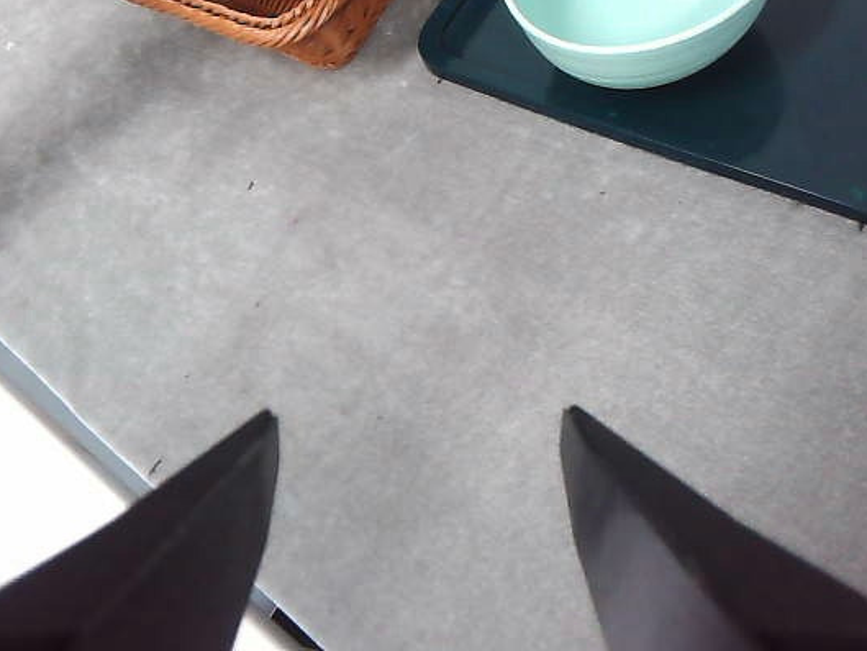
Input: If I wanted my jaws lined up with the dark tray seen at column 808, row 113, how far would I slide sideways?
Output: 6.6 in right
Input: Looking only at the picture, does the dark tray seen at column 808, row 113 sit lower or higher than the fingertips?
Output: higher
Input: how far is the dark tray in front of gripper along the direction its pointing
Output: 8.4 in
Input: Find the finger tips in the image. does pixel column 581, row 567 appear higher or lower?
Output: lower
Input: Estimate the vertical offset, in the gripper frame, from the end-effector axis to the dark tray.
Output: 0.5 in up
